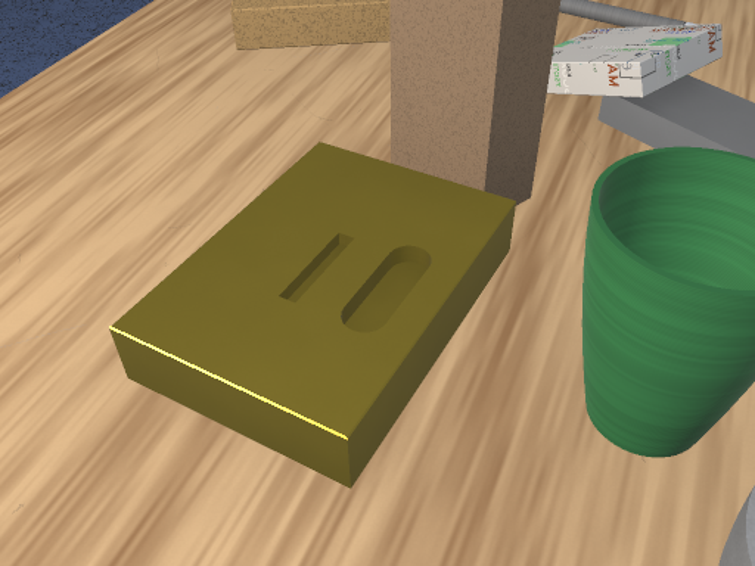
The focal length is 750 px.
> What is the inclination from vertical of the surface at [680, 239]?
7°
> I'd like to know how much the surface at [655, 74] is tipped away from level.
69°
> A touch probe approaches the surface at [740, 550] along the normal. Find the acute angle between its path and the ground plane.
1°
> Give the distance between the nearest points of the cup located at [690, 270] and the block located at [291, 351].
4 centimetres
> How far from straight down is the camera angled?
47°
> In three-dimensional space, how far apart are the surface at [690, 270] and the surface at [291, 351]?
12 centimetres
